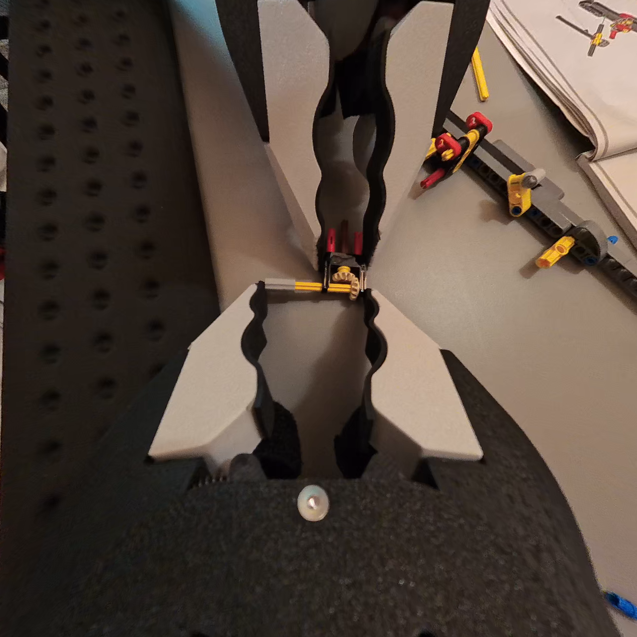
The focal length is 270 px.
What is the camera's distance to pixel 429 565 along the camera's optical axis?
4.2 centimetres

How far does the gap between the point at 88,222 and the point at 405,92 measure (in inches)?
6.45

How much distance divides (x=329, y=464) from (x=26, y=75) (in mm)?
286

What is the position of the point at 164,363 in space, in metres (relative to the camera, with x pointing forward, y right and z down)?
(0.124, -0.071, 0.021)

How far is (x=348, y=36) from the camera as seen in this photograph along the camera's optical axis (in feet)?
0.373

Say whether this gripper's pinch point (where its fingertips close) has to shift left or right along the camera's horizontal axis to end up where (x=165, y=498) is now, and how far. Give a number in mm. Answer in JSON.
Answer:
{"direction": "left", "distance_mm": 30}

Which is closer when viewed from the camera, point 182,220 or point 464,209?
point 182,220

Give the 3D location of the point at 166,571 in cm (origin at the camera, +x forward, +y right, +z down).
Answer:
(4.2, -2.4, 3.9)

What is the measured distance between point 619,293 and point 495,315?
7.6 cm

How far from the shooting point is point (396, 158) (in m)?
0.119

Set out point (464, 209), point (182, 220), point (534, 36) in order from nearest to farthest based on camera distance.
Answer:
point (182, 220)
point (464, 209)
point (534, 36)

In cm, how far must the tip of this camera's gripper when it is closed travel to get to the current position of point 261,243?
4.6

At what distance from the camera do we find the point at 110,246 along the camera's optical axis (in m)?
0.137

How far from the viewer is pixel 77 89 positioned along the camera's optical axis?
0.160 metres

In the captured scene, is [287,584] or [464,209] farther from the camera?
[464,209]

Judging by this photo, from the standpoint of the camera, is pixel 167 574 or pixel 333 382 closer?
pixel 167 574

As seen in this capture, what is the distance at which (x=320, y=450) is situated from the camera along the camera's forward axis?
13.4 cm

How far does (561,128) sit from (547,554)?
0.255 m

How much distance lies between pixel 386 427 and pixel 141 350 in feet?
0.380

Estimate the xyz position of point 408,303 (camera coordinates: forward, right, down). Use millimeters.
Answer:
(154, 52, -9)

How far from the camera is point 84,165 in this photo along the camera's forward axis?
14.8 centimetres

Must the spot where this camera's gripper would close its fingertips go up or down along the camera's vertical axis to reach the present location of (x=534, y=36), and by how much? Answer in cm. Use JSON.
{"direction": "up", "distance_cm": 19.2}

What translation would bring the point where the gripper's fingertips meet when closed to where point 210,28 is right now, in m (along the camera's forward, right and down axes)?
(0.049, -0.081, -0.204)

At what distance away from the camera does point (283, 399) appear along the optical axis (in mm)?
140

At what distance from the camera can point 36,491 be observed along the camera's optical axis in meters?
0.110

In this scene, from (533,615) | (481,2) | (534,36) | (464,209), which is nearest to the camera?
(533,615)

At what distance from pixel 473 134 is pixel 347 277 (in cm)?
11.0
